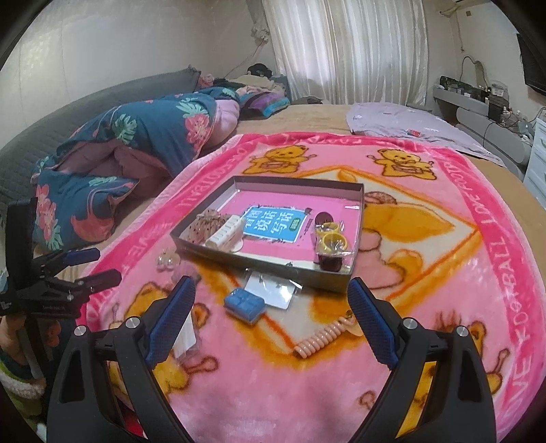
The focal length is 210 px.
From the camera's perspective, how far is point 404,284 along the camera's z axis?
23.1 cm

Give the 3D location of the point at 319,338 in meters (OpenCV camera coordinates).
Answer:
(0.051, 0.120, 0.191)

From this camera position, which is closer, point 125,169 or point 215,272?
point 215,272

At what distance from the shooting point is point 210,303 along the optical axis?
25.9 centimetres

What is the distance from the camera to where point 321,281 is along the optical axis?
0.801 feet

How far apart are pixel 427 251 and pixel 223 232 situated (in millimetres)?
326

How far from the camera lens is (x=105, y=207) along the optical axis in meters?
0.443

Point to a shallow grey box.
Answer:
(357, 218)

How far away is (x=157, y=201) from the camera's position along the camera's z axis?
52.7 cm

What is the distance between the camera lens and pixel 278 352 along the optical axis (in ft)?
0.640

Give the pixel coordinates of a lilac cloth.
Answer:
[416, 128]

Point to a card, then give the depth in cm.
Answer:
[272,291], 25.8 cm

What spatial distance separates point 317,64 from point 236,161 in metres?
2.361

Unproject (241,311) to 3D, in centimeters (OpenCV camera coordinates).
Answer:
(-3.4, 9.9, 22.0)

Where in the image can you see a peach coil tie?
(321, 336)

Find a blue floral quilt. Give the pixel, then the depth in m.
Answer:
[137,143], 0.492 m

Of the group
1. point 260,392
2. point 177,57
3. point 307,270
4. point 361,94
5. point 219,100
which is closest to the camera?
point 260,392

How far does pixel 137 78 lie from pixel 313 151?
1801 mm

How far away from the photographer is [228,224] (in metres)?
0.334

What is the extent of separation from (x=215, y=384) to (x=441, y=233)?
0.407 metres

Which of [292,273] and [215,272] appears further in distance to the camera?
[215,272]

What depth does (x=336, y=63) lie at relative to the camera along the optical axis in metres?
1.917
